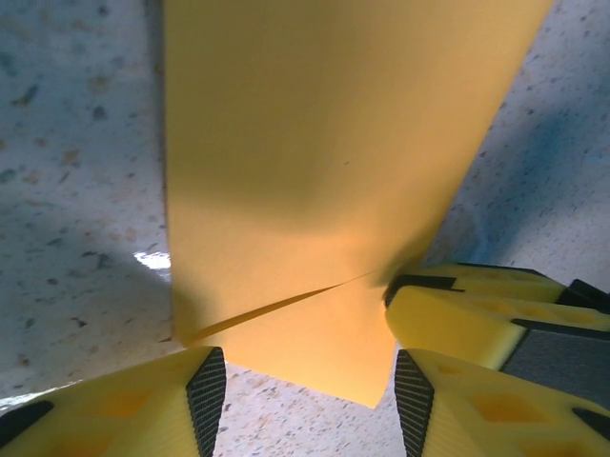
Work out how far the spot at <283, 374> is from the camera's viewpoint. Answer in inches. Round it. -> 5in
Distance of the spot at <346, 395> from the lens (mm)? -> 170mm
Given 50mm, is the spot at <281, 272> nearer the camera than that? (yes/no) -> no
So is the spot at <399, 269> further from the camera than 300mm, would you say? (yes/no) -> no
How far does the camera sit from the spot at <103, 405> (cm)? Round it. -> 6cm
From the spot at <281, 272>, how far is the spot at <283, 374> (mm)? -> 48mm
